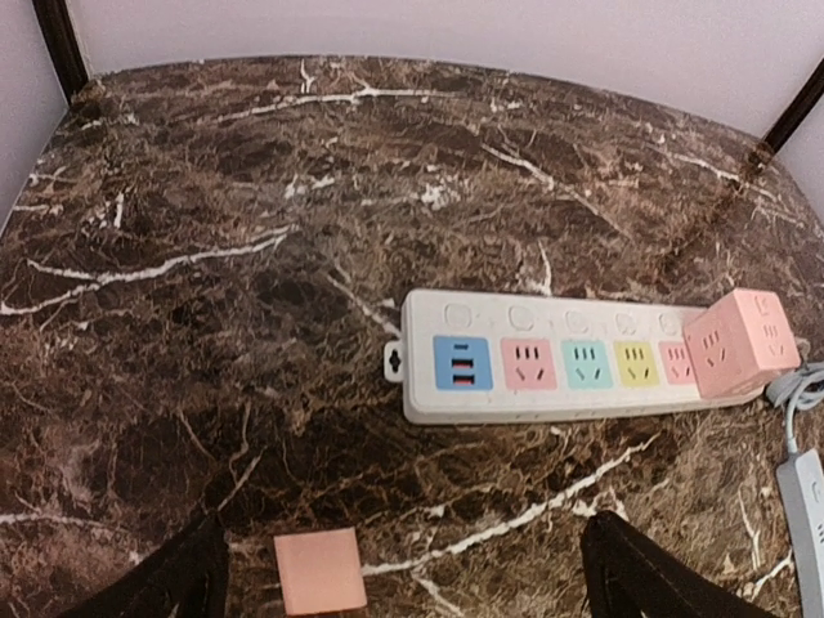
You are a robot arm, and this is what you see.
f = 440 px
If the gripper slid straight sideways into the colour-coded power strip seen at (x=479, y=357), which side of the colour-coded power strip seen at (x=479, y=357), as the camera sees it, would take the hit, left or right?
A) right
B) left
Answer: B
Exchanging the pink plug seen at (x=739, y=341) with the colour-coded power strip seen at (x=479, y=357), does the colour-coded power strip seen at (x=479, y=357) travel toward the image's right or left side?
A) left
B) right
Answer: B
